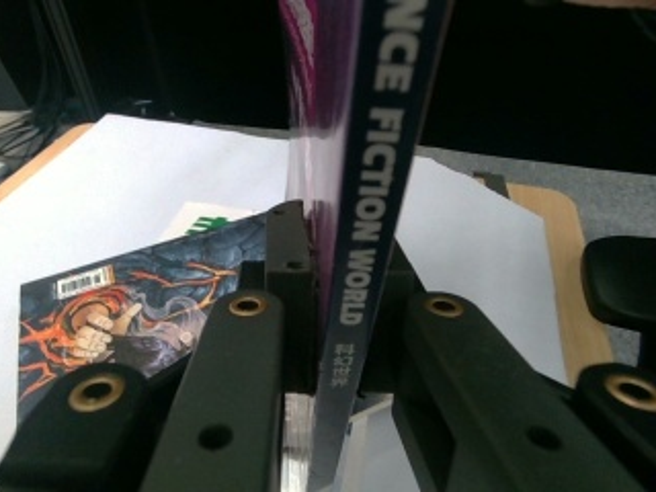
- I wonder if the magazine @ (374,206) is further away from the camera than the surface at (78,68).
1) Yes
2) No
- 2) No
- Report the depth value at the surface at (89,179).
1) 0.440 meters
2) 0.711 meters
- 1) 0.440 meters
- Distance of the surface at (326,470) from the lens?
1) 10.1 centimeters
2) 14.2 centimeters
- 1) 10.1 centimeters
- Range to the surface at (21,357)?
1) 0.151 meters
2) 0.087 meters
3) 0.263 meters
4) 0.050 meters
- 3) 0.263 meters
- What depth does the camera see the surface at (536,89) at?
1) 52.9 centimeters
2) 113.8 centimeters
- 2) 113.8 centimeters
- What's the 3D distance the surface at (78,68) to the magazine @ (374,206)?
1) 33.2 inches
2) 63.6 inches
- 2) 63.6 inches
